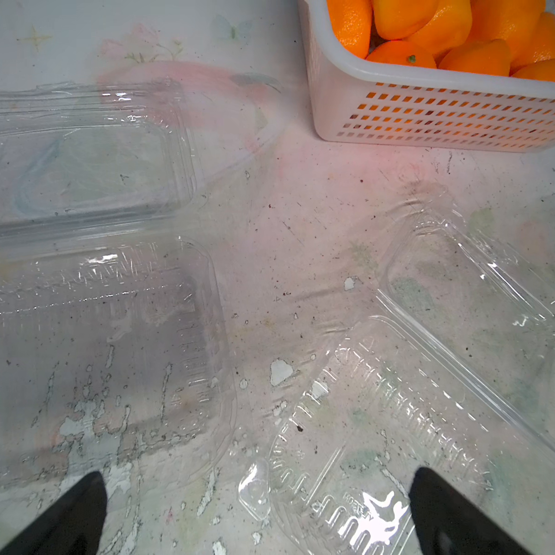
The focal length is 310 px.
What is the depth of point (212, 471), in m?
0.232
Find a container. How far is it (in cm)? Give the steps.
Location: (33, 351)
Endpoints: (25, 92), (30, 516)
Span in the image = √((30 − 25)² + (516 − 92)²) = 424 px
Real span ≈ 32.2 cm
Depth = focal length × real span / span in the image = 310 × 32.2 / 424 = 23.5 cm
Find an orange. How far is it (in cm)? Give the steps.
Location: (483, 56)
Endpoints: (448, 52), (510, 58)
Span in the image = √((510 − 448)² + (58 − 52)²) = 62 px
Real span ≈ 5.5 cm
Depth = focal length × real span / span in the image = 310 × 5.5 / 62 = 27.5 cm
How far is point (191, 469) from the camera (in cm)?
23.0
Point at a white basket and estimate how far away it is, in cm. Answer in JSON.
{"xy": [375, 102], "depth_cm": 24.9}
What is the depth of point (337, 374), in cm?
26.4
